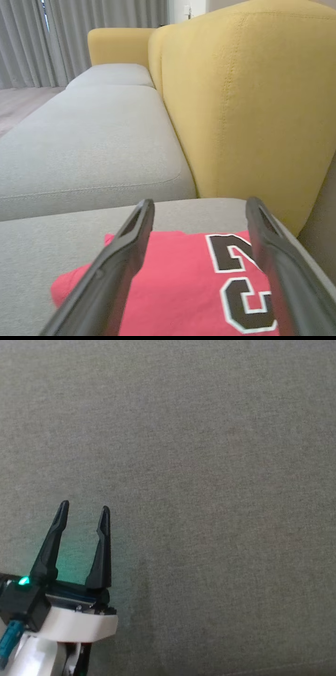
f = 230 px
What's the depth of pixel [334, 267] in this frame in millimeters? 539
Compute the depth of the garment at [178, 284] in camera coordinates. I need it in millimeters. 193
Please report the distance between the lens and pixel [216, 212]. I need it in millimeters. 375
